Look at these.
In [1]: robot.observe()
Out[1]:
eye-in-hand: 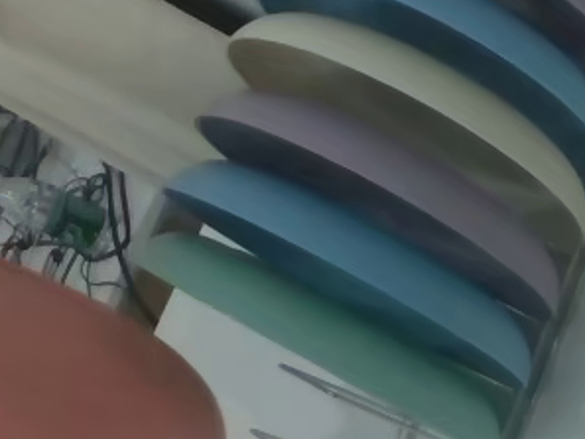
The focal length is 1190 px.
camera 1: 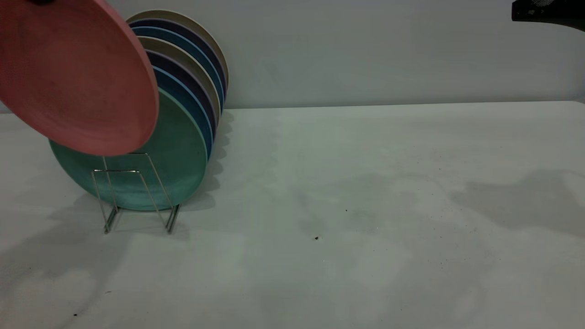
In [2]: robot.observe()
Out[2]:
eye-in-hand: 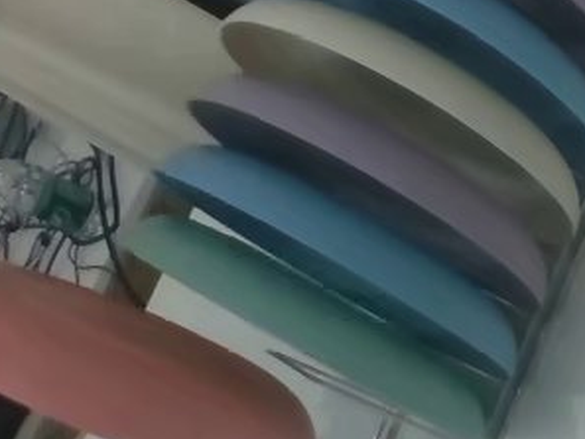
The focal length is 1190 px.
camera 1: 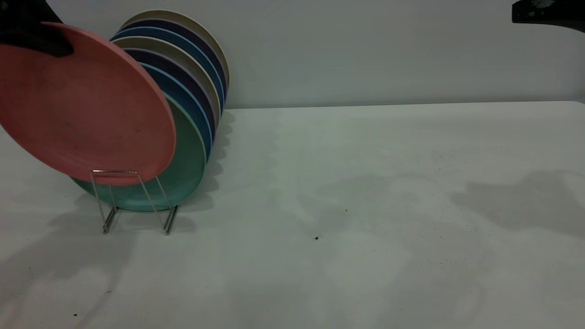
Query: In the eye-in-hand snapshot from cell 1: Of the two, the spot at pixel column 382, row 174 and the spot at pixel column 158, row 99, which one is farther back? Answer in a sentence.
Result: Between the spot at pixel column 158, row 99 and the spot at pixel column 382, row 174, the one that lies farther from the camera is the spot at pixel column 158, row 99.
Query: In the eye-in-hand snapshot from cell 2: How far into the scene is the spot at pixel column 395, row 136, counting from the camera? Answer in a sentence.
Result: The camera sees the spot at pixel column 395, row 136 at a depth of 48 centimeters.
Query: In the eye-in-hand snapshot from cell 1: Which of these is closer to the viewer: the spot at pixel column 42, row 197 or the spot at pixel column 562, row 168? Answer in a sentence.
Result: Checking the spot at pixel column 42, row 197 against the spot at pixel column 562, row 168, the one with less depth is the spot at pixel column 562, row 168.
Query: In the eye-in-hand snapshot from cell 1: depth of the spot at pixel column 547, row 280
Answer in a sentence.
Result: The image puts the spot at pixel column 547, row 280 at a depth of 52 centimeters.
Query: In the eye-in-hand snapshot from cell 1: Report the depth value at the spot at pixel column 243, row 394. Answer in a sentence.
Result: From where the picture was taken, the spot at pixel column 243, row 394 is about 85 centimeters away.
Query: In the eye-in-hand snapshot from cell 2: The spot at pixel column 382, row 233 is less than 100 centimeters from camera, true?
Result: yep
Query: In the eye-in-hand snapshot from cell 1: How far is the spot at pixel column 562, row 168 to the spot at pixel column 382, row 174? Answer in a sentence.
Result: The distance from the spot at pixel column 562, row 168 to the spot at pixel column 382, row 174 is 9 centimeters.
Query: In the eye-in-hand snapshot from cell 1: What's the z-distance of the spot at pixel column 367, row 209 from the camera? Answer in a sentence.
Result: The spot at pixel column 367, row 209 lies at roughly 49 centimeters from the camera.
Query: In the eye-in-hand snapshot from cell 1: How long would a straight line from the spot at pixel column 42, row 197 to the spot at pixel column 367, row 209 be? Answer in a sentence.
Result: The spot at pixel column 42, row 197 and the spot at pixel column 367, row 209 are 133 centimeters apart.
